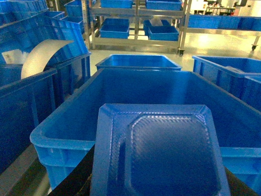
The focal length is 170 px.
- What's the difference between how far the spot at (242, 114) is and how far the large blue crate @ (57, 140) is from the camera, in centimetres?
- approx. 12.4 centimetres
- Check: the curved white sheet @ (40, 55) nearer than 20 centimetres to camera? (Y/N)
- N
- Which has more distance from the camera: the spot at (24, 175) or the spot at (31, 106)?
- the spot at (31, 106)
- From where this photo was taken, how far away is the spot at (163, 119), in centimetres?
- approx. 6.5 centimetres
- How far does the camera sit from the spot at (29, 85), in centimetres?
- approx. 39.6 centimetres
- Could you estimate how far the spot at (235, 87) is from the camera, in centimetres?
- approx. 56.7 centimetres
